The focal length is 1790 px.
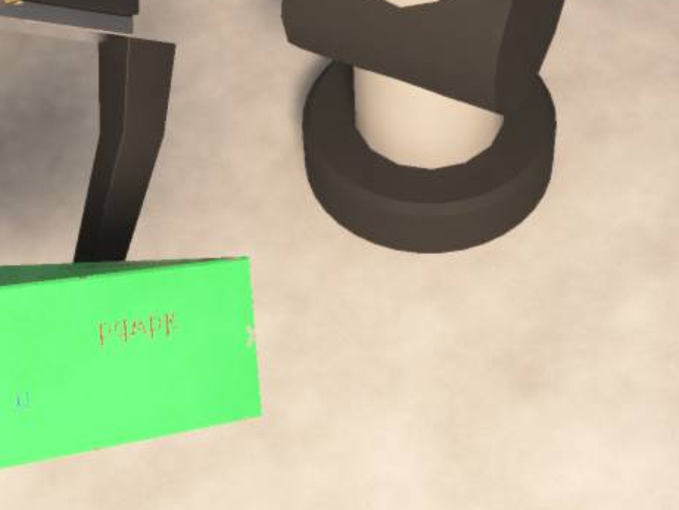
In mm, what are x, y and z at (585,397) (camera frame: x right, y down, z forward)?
(106, 61, 776)

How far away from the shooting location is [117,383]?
16.46 inches

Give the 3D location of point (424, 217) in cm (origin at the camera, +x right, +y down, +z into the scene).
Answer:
(3.8, -1.7, 80.1)

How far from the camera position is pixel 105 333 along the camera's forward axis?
41.6 centimetres

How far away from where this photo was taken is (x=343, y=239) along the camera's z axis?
833 millimetres

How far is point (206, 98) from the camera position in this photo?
89.2 cm

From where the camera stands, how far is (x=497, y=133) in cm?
82.4

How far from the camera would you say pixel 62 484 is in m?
0.757

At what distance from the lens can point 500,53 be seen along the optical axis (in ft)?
2.365

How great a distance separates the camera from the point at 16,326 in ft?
1.310

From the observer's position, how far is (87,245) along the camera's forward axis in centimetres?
51.2

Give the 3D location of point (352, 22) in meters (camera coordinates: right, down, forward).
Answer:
(0.006, -0.097, 0.743)
